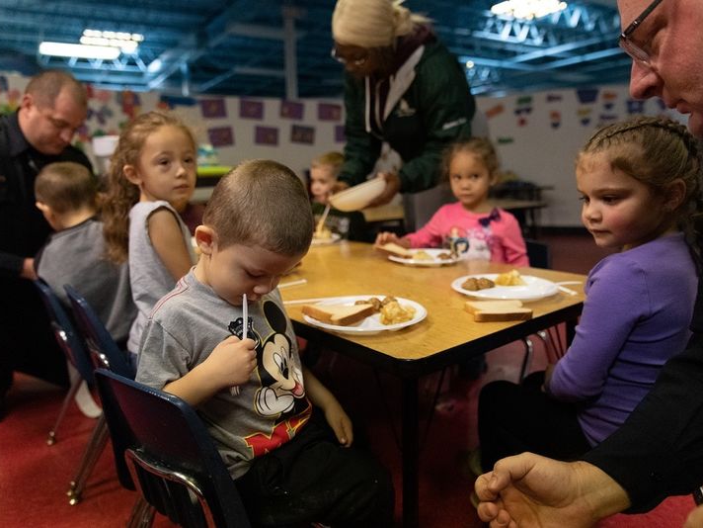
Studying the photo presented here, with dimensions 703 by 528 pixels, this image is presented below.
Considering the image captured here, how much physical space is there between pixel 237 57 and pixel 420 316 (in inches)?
459

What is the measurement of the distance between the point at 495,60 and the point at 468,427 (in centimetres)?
1137

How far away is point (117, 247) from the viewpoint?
1819mm

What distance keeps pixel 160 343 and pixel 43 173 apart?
5.16ft

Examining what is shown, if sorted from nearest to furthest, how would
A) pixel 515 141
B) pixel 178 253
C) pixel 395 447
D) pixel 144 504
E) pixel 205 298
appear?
pixel 205 298 → pixel 144 504 → pixel 178 253 → pixel 395 447 → pixel 515 141

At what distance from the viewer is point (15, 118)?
2533mm

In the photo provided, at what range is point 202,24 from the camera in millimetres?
8807

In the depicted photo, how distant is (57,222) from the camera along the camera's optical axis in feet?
7.37

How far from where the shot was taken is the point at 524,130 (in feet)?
26.5

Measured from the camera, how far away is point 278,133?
559 cm

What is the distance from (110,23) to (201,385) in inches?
364

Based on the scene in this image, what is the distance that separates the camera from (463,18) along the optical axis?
8.77 metres

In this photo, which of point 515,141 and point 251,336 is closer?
point 251,336

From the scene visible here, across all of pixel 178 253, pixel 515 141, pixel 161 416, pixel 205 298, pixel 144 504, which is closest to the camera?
pixel 161 416

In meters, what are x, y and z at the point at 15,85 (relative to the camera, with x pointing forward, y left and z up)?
(4.04, 2.51, 1.33)

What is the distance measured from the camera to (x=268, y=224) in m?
1.04

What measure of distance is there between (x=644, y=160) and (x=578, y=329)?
39 cm

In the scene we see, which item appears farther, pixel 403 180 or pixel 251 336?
pixel 403 180

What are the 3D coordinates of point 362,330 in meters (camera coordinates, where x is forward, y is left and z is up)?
(1.21, -0.03, -0.15)

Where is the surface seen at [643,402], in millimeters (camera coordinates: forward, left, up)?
(904, -492, -234)

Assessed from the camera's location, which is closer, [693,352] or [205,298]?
[693,352]

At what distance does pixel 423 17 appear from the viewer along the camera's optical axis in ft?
8.76

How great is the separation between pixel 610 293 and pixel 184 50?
33.1 ft
